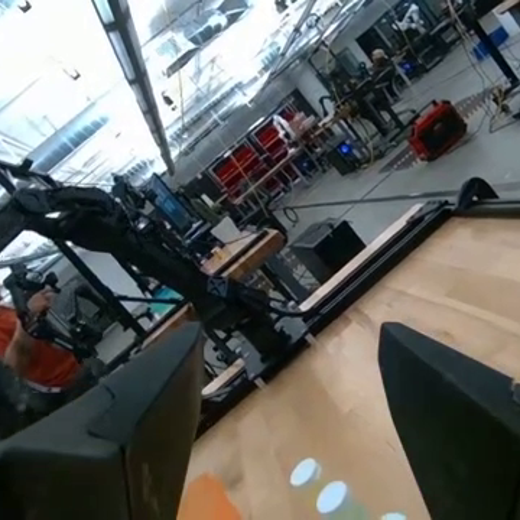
1. Would the gripper have to move left or right to meet the white cap located at (306, 474)?
right
2. how far do I still have to push forward to be even with the white cap located at (306, 474)
0.197m
3. wrist camera vertical offset from the tool axis to the white cap located at (306, 474)
0.243m down
